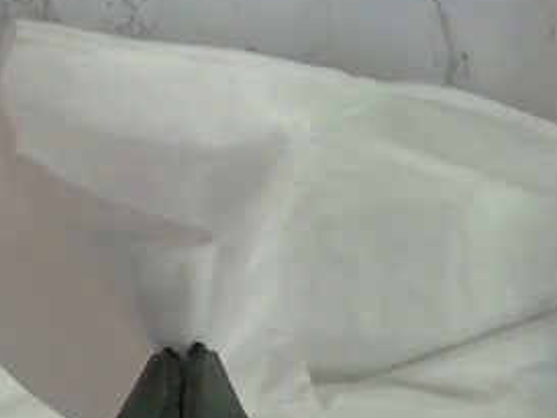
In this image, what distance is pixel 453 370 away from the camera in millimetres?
514

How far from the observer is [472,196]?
52.1cm

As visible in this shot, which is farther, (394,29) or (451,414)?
(451,414)

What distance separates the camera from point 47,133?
0.298 m

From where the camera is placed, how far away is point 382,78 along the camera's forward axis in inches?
18.67

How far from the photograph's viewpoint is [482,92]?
0.529 meters

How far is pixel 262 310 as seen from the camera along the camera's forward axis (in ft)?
1.369

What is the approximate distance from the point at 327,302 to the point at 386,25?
0.163 meters

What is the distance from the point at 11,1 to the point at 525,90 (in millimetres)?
354

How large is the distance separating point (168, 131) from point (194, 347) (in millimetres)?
197

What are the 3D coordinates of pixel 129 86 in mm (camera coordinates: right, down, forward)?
(-59, -48, 314)

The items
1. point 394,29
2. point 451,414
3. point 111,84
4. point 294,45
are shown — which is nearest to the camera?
point 111,84

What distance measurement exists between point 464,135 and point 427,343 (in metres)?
0.127

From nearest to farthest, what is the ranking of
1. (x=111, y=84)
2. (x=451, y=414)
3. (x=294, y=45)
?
(x=111, y=84)
(x=294, y=45)
(x=451, y=414)

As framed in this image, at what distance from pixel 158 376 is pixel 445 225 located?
0.408 meters

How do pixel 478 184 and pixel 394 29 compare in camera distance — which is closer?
pixel 394 29

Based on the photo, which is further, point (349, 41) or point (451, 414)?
point (451, 414)

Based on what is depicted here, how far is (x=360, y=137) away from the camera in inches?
17.69

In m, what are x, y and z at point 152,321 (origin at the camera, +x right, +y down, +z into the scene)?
(-0.024, 0.021, 0.147)

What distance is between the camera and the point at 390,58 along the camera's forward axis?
0.479 metres

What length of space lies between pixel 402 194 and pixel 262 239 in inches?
4.39

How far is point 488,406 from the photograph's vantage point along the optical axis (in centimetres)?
53.6

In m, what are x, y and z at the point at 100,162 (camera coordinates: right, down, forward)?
(-0.068, -0.018, 0.304)
